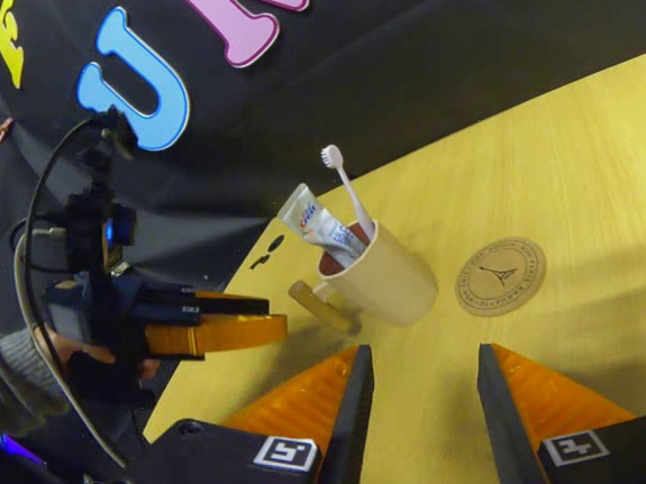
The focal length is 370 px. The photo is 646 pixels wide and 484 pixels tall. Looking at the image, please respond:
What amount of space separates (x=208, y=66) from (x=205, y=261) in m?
0.761

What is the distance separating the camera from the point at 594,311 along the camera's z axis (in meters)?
0.190

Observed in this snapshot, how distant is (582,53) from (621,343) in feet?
1.484

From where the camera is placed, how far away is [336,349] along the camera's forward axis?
384 mm

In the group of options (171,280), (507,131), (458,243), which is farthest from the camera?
(171,280)

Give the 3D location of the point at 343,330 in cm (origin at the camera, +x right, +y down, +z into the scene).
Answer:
(1.8, 10.5, 36.5)

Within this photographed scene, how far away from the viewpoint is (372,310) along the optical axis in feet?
1.051

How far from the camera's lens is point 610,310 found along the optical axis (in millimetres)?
180

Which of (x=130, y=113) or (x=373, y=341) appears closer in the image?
(x=373, y=341)

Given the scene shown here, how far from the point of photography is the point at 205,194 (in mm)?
890

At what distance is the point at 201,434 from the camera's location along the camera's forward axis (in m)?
0.084

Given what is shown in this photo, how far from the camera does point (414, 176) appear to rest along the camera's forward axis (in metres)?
0.550

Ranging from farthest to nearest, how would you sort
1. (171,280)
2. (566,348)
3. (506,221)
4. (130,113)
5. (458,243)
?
(171,280)
(130,113)
(458,243)
(506,221)
(566,348)

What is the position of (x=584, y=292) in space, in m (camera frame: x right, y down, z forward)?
(0.182, 0.049, 0.206)

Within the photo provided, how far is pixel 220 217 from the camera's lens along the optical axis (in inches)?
37.99

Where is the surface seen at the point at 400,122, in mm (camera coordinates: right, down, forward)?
(125, -226, 561)

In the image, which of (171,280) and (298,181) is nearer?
(298,181)

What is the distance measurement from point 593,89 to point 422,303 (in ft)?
1.306

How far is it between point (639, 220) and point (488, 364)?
0.665ft

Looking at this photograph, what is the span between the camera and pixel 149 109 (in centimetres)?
66.1

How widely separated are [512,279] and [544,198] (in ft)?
0.359

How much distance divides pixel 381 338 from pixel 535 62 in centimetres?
46.4

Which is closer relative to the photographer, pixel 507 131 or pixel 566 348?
pixel 566 348
